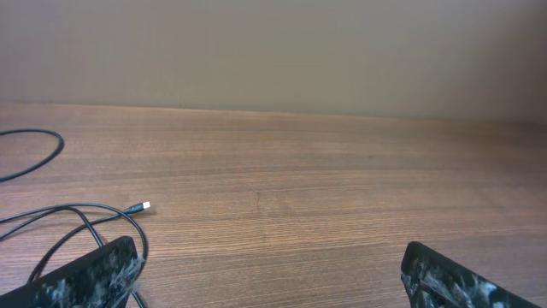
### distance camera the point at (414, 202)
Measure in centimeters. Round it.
The depth of the point at (414, 202) is 41 cm.

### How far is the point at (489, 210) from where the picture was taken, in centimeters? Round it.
From where the picture was taken, the point at (489, 210) is about 42 cm away.

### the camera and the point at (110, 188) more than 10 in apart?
yes

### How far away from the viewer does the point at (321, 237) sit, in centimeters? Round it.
Looking through the camera, the point at (321, 237) is about 33 cm away.

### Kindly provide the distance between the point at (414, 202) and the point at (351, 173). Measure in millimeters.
The straight-line distance between the point at (414, 202) and the point at (351, 173) is 101 mm.

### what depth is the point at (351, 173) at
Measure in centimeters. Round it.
Seen from the camera, the point at (351, 173) lies at a depth of 46 cm.

